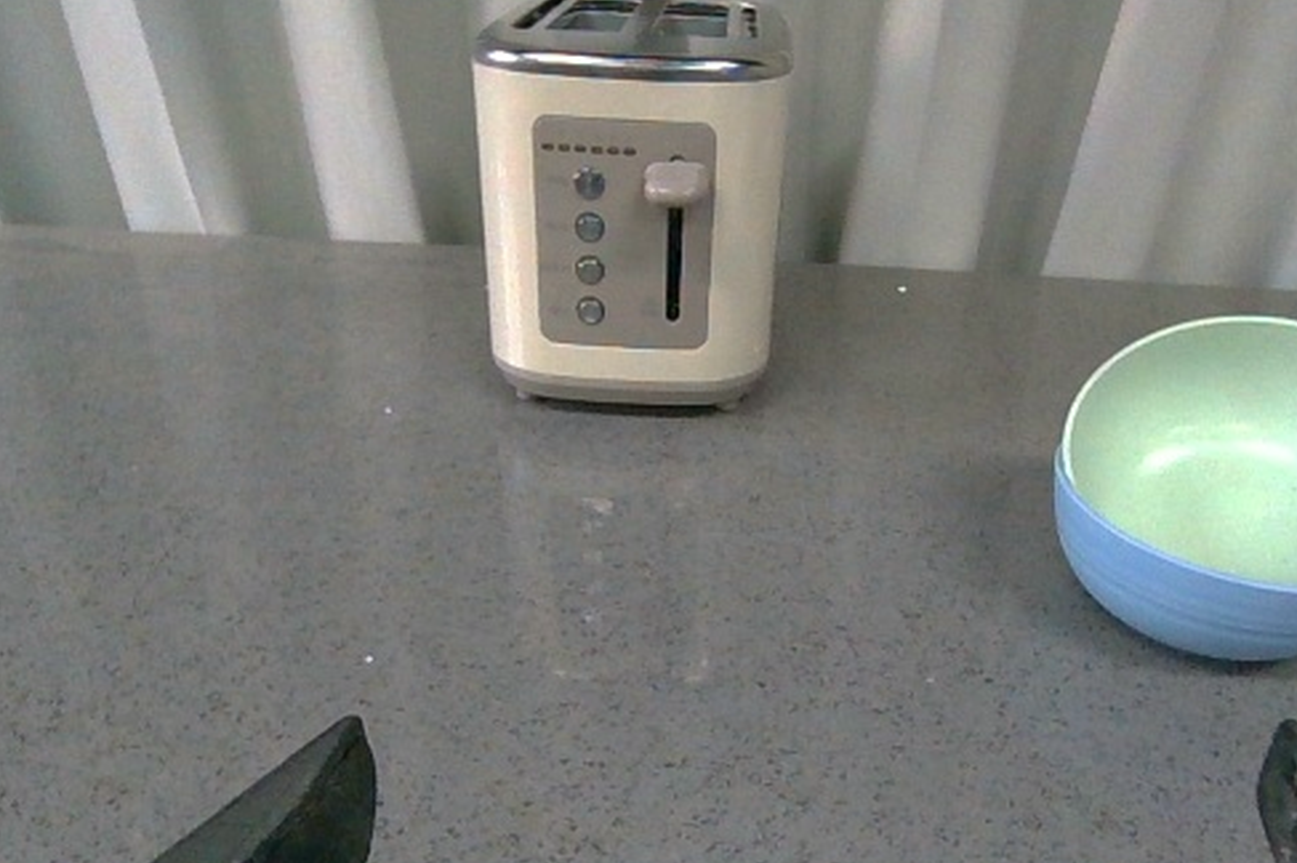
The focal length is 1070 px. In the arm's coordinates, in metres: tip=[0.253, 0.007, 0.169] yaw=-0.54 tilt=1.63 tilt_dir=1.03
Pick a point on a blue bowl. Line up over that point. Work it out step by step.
Blue bowl: pixel (1183, 605)
Spot straight below the gripper: below the picture
Gap right in the picture: about 0.162 m
Gap up in the picture: about 0.237 m
Picture right, in the arm's axes = (cos(yaw), sin(yaw)) = (cos(-0.54), sin(-0.54)) = (0.858, -0.514)
Picture up, in the arm's axes = (-sin(yaw), cos(yaw)) = (0.514, 0.858)
Move = gap right * picture right + gap up * picture up = 0.162 * (0.858, -0.514) + 0.237 * (0.514, 0.858) = (0.261, 0.120) m
Goal = tip + move = (0.253, 0.007) + (0.261, 0.120) = (0.514, 0.127) m
Distance to move = sqrt(0.261^2 + 0.120^2) = 0.287 m
Lined up before moving (within 0.02 m)? 0.287 >= 0.02, so no
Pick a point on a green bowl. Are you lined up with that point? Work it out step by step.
Green bowl: pixel (1269, 451)
Spot straight below the gripper: below the picture
Gap right in the picture: about 0.232 m
Gap up in the picture: about 0.333 m
Picture right, in the arm's axes = (cos(yaw), sin(yaw)) = (cos(-0.54), sin(-0.54)) = (0.858, -0.514)
Picture up, in the arm's axes = (-sin(yaw), cos(yaw)) = (0.514, 0.858)
Move = gap right * picture right + gap up * picture up = 0.232 * (0.858, -0.514) + 0.333 * (0.514, 0.858) = (0.370, 0.166) m
Goal = tip + move = (0.253, 0.007) + (0.370, 0.166) = (0.623, 0.173) m
Distance to move = sqrt(0.370^2 + 0.166^2) = 0.406 m
Lined up (within 0.02 m)? 0.406 >= 0.02, so no
